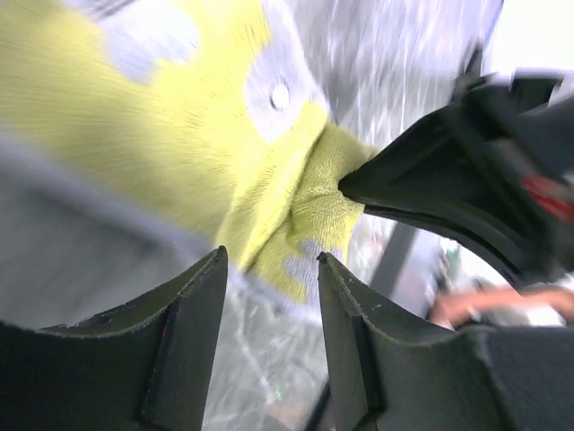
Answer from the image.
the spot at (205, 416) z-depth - 0.219 metres
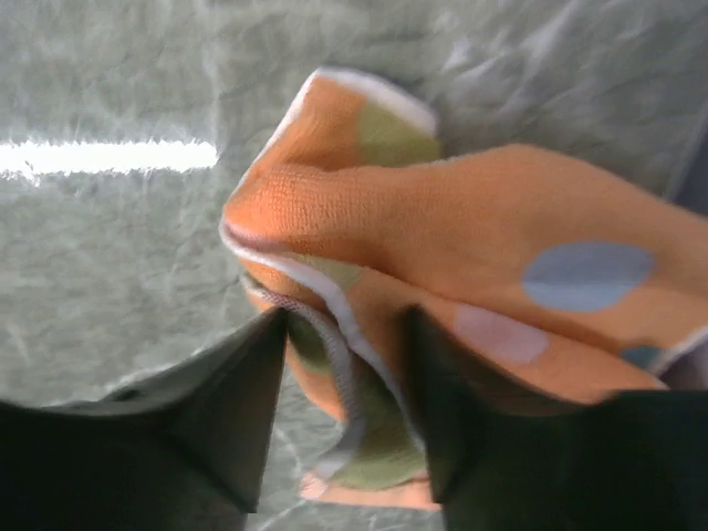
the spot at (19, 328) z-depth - 0.193 metres
